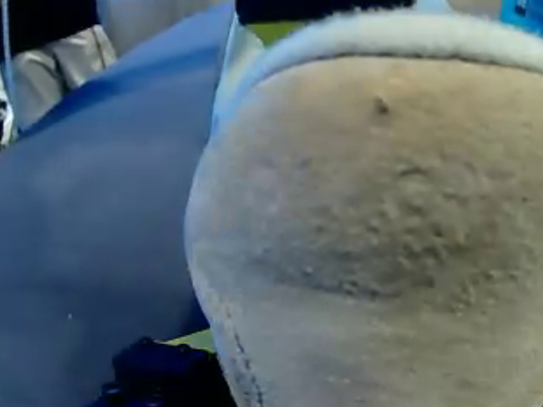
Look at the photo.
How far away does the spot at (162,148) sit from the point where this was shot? 10.8 inches.
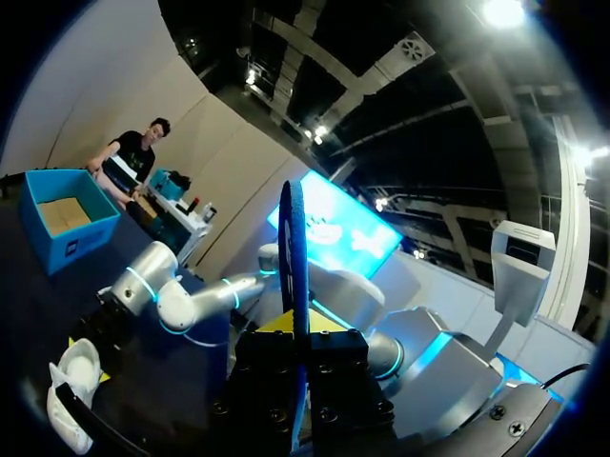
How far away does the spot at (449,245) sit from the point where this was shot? 186.4 inches.
